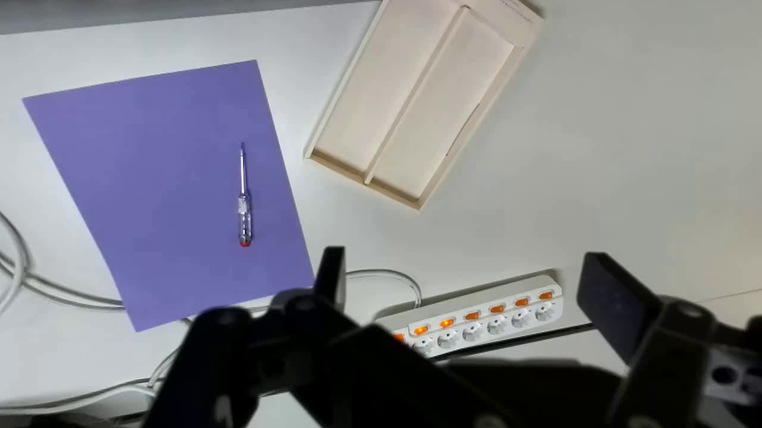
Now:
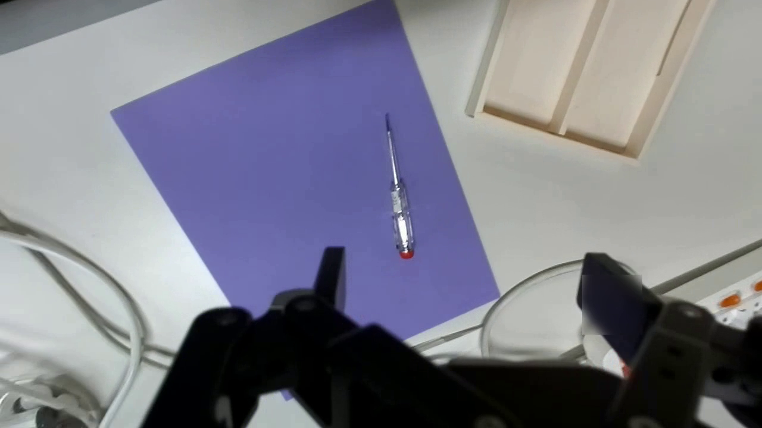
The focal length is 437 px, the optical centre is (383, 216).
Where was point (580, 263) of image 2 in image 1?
[375, 271]
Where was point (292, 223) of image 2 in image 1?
[159, 204]
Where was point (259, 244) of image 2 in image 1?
[130, 214]
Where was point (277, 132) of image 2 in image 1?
[155, 139]
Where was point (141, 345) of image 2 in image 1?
[24, 272]
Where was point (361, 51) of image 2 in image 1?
[228, 95]
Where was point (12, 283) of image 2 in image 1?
out of view
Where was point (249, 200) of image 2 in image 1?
[126, 182]
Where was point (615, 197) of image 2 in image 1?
[408, 231]
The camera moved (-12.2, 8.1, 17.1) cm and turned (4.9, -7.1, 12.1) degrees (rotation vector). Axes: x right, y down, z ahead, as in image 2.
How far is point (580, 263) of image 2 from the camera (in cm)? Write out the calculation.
Match in image 1: (375, 271)
Lens distortion: small
Corrected for the turn = (375, 271) rotated by (-4.9, 7.1, -12.1) degrees = (445, 304)
Disparity in x = 445 − 580 = -135 px
Pixels from centre = 445 − 383 = 62 px
Depth = (focal length × move right − pixels from centre × move ahead) / disparity = (437 × (-12.2) − 62 × 17.1) / (-135) = (-5331.4 − 1060.2) / (-135) = -6391.6 / (-135) = 47.3 cm
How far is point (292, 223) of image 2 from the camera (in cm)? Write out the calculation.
Match in image 1: (159, 204)
Lens distortion: small
Corrected for the turn = (159, 204) rotated by (-4.9, 7.1, -12.1) degrees = (228, 280)
Disparity in x = 228 − 292 = -64 px
Pixels from centre = 228 − 383 = -155 px
Depth = (focal length × move right − pixels from centre × move ahead) / disparity = (437 × (-12.2) − (-155) × 17.1) / (-64) = (-5331.4 − (-2650.5)) / (-64) = -2680.9 / (-64) = 41.9 cm
